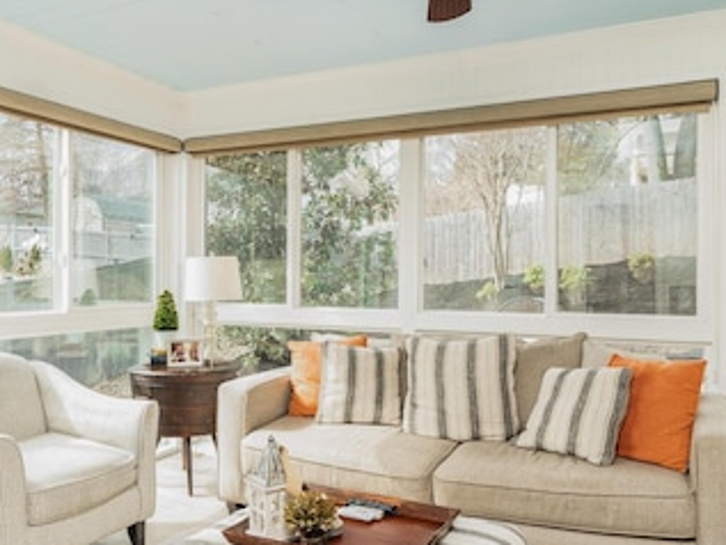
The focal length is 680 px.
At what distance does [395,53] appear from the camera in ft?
12.7

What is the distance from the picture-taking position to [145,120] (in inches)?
170

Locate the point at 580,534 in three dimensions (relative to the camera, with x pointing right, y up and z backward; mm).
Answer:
(802, -987, -2655)

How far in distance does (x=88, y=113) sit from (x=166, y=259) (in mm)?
1208

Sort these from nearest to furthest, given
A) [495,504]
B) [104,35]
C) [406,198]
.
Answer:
[495,504] → [104,35] → [406,198]

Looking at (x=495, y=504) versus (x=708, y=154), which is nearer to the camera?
(x=495, y=504)

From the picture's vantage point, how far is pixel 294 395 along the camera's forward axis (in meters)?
3.60

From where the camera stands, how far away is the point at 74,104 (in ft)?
12.3

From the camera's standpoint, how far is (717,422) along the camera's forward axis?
8.83 ft

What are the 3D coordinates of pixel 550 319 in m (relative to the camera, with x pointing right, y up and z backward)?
(0.97, -0.25, -3.74)

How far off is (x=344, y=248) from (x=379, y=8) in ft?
5.17

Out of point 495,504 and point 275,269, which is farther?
point 275,269

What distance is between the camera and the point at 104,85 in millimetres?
3959

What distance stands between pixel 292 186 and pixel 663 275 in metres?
2.22

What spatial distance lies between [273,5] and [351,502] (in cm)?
218

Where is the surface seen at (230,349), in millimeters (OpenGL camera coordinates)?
(-929, -527, -4599)

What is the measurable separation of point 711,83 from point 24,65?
11.2ft

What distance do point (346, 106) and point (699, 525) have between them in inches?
112

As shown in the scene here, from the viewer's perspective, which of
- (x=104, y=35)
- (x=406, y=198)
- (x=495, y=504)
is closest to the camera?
(x=495, y=504)

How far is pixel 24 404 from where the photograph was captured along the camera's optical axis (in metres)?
2.98

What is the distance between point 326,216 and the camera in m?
4.39

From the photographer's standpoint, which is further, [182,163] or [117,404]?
[182,163]

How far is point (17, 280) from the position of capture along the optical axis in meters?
3.48
